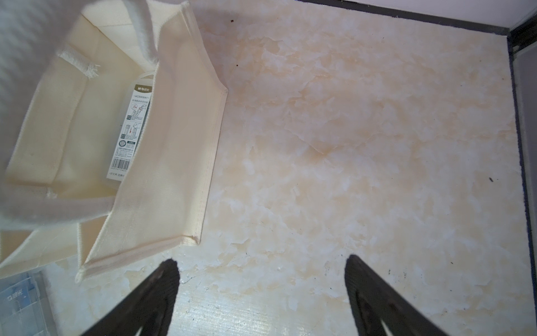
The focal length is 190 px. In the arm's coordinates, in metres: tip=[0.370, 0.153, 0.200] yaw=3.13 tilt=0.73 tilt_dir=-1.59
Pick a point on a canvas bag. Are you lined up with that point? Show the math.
Canvas bag: pixel (58, 160)
Spot straight below the gripper: (262, 235)
Gap right in the picture ≈ -0.196 m
Gap up in the picture ≈ 0.072 m
Picture right, in the arm's axes = (cos(yaw), sin(yaw)) = (cos(3.13), sin(3.13)) = (-1.000, 0.012)
Picture up, in the arm's axes = (-sin(yaw), cos(yaw)) = (-0.012, -1.000)
Move = gap right * picture right + gap up * picture up = -0.196 * (-1.000, 0.012) + 0.072 * (-0.012, -1.000) = (0.195, -0.074) m
Target = tip + move = (0.370, 0.153) + (0.195, -0.074) = (0.565, 0.079) m
Distance to move = sqrt(0.195^2 + (-0.074)^2) = 0.209 m
Lined up (within 0.02 m)? 0.209 >= 0.02, so no
